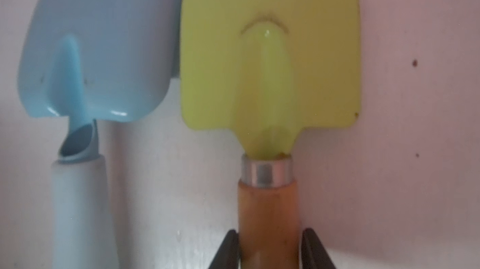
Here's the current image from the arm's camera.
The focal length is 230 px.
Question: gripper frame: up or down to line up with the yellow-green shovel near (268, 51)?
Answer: up

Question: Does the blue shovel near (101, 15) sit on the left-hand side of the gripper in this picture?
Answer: yes

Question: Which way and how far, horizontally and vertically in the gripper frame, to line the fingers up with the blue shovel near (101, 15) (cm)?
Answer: left: 6.5 centimeters, up: 8.0 centimeters

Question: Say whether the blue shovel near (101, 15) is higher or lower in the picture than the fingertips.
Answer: higher

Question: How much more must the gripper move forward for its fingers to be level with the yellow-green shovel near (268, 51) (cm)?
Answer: 1.6 centimeters

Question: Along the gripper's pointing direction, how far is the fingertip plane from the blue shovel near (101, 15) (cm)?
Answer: 3.0 centimeters

